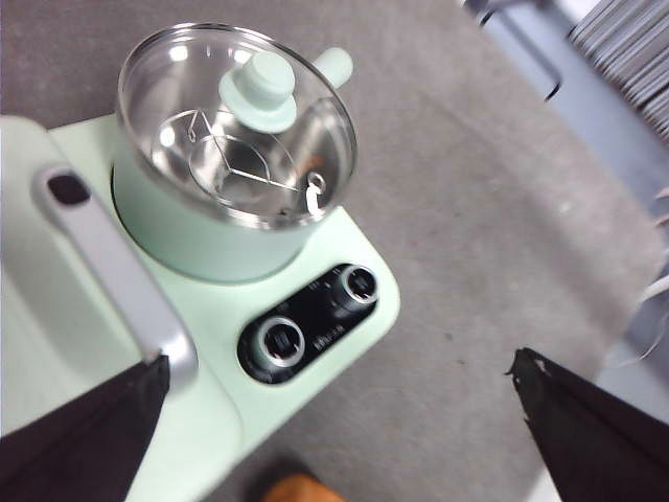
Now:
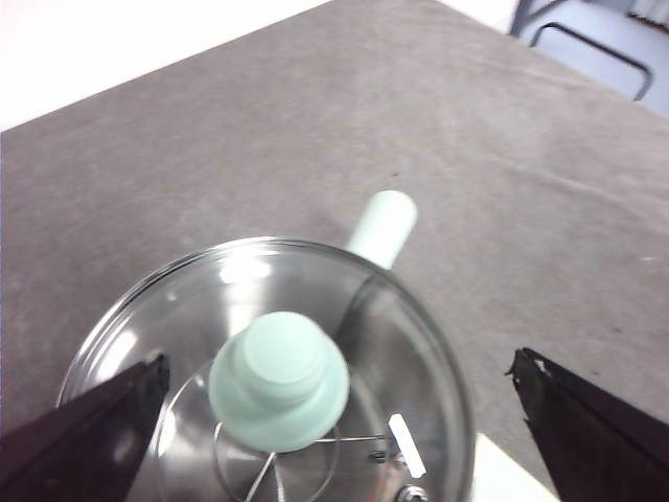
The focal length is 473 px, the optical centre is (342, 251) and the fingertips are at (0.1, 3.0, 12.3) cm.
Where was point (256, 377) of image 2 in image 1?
[257, 74]
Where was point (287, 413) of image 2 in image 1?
[263, 110]
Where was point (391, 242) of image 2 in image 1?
[336, 77]
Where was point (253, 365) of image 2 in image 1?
[257, 68]
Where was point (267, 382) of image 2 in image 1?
[261, 81]
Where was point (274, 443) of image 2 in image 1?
[251, 123]
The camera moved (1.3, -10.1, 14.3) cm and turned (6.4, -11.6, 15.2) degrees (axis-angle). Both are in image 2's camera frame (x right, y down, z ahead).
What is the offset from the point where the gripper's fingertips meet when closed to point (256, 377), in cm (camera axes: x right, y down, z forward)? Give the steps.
Same point in image 1: (257, 74)
Lens distortion: small
Corrected for the turn = (257, 74) rotated by (-6.4, 11.6, -15.2) degrees = (320, 149)
Disparity in y = 149 − 377 = -228 px
Pixels from centre = 149 − 251 = -102 px
Depth = (focal length × move down − pixels from centre × move ahead) / disparity = (473 × (-10.1) − (-102) × 14.3) / (-228) = (-4777.3 − (-1458.6)) / (-228) = -3318.7 / (-228) = 14.6 cm
Right of the camera = (x − centre x) × depth / focal length = (256 − 342) × 14.6 / 473 = -2.7 cm
Down from the camera = (y − centre y) × depth / focal length = (377 − 251) × 14.6 / 473 = 3.9 cm
From the fingertips = (right, down, depth) − fingertips = (-2.7, 3.9, 14.6) − (0.1, 3.0, 12.3) = (-2.8, 0.9, 2.3) cm
Between the fingers? no
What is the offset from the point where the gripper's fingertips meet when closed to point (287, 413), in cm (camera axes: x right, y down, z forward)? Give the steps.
Same point in image 1: (263, 110)
Lens distortion: small
Corrected for the turn = (263, 110) rotated by (-6.4, 11.6, -15.2) degrees = (333, 180)
Disparity in y = 180 − 413 = -233 px
Pixels from centre = 180 − 251 = -71 px
Depth = (focal length × move down − pixels from centre × move ahead) / disparity = (473 × (-10.1) − (-71) × 14.3) / (-233) = (-4777.3 − (-1015.3)) / (-233) = -3762 / (-233) = 16.1 cm
Right of the camera = (x − centre x) × depth / focal length = (287 − 342) × 16.1 / 473 = -1.9 cm
Down from the camera = (y − centre y) × depth / focal length = (413 − 251) × 16.1 / 473 = 5.5 cm
From the fingertips = (right, down, depth) − fingertips = (-1.9, 5.5, 16.1) − (0.1, 3.0, 12.3) = (-2.0, 2.5, 3.8) cm
Between the fingers? no
